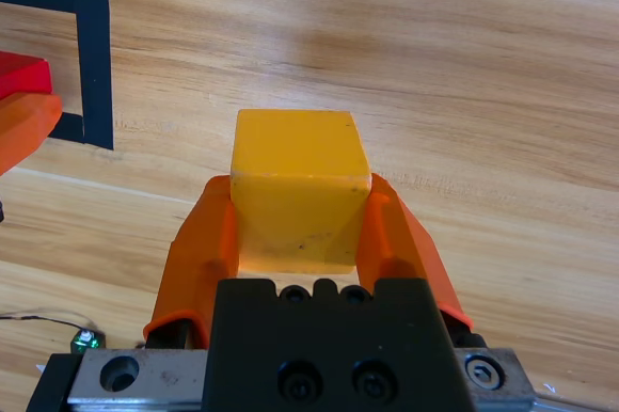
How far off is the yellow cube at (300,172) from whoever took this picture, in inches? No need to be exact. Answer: 5 inches
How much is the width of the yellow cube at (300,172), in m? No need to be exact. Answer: 0.04 meters
